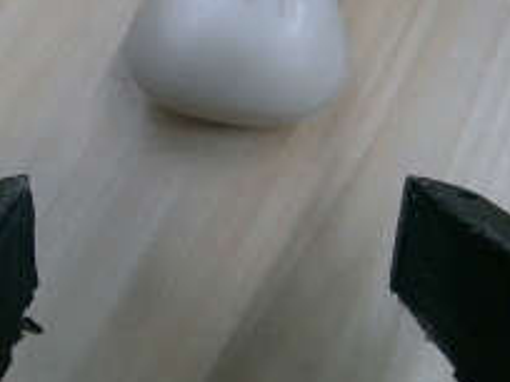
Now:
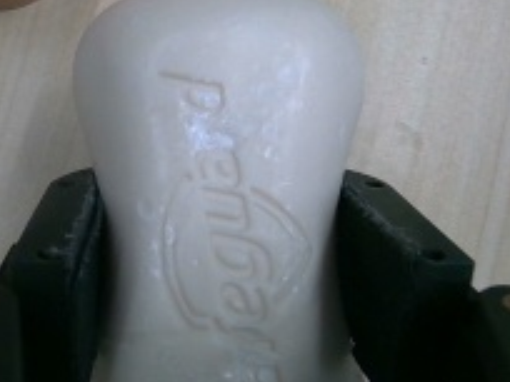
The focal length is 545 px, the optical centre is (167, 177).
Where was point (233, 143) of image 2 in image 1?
out of view
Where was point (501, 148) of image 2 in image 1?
out of view
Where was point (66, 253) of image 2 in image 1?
on the gripper
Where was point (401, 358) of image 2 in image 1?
on the gripper
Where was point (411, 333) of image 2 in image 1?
on the gripper
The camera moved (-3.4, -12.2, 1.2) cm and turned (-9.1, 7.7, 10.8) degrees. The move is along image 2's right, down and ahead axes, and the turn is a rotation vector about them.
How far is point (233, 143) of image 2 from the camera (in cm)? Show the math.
Match in image 1: out of view, so can't triangulate
Depth by eye ≈ 7.3 cm
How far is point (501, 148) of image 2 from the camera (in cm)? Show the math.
Match in image 1: out of view, so can't triangulate
Depth by eye ≈ 13.6 cm
